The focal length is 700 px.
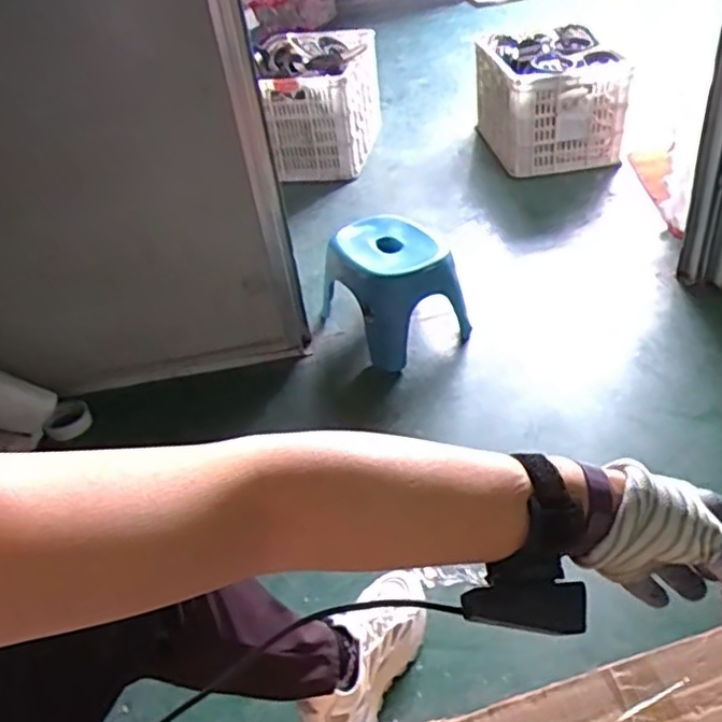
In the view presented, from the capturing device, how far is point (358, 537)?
14.07 inches

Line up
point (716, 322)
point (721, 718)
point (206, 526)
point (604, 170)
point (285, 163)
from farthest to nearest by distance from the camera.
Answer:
point (285, 163), point (604, 170), point (716, 322), point (721, 718), point (206, 526)

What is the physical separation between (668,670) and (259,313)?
114.3cm

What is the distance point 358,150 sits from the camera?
84.94 inches

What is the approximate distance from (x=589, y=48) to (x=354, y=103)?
2.185 feet

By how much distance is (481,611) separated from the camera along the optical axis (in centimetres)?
41.5

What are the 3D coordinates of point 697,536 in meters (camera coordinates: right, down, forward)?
(0.203, 0.106, 0.413)

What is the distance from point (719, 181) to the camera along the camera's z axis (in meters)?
1.312

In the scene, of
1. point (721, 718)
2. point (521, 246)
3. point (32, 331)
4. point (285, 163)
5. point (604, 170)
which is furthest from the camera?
point (285, 163)

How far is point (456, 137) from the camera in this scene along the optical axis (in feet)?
7.878

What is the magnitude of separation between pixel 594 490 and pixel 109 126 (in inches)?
41.92

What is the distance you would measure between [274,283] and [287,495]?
3.825 feet

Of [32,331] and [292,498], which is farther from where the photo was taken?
[32,331]

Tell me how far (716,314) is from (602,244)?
47.8cm

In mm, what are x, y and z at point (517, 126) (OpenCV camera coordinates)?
(424, -637, 1894)

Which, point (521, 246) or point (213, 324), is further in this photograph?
point (521, 246)

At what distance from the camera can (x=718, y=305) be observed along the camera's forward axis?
4.577 ft

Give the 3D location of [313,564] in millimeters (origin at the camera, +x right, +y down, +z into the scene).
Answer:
(-25, 107, 367)

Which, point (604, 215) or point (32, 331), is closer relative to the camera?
point (32, 331)

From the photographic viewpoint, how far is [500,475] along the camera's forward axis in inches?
15.47

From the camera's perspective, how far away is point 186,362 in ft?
4.813

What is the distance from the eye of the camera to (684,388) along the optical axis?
1200mm

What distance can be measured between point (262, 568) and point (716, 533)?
27.3cm
